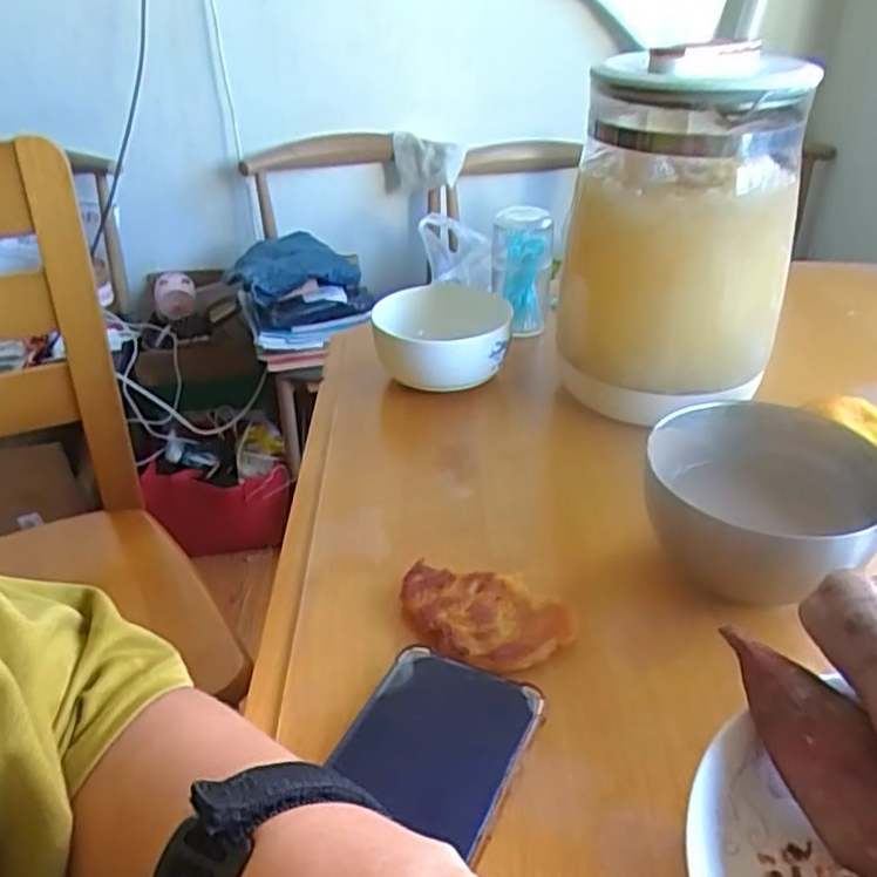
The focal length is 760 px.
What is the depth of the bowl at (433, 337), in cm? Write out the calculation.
Edges: (373, 337), (511, 337)
Physical size ≈ 10.6 cm
Apparent size = 511 - 373 = 138 px
Depth = focal length × physical size / apparent size = 760 × 10.6 / 138 = 58.4 cm
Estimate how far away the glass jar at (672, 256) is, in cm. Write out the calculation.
Edges: (708, 42), (651, 426)
Physical size ≈ 25.3 cm
Apparent size = √((708 - 651)² + (426 - 42)²) = 388 px
Depth = focal length × physical size / apparent size = 760 × 25.3 / 388 = 49.6 cm
